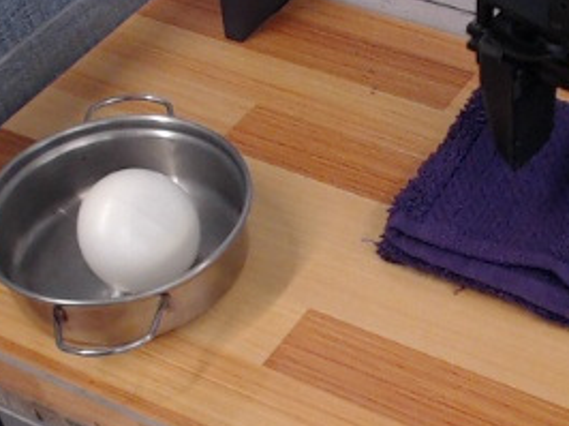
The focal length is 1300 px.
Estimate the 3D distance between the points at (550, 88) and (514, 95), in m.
0.027
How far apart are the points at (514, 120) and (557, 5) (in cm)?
5.6
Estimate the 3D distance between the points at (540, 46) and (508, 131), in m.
0.033
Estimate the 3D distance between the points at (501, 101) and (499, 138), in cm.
1.8
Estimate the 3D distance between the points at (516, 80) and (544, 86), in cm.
2.3
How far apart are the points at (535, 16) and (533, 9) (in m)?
0.004
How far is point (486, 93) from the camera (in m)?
0.449
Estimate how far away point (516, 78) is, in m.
0.441
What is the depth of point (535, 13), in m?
0.423
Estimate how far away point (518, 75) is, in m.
0.439
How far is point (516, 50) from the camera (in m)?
0.439
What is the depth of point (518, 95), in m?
0.448
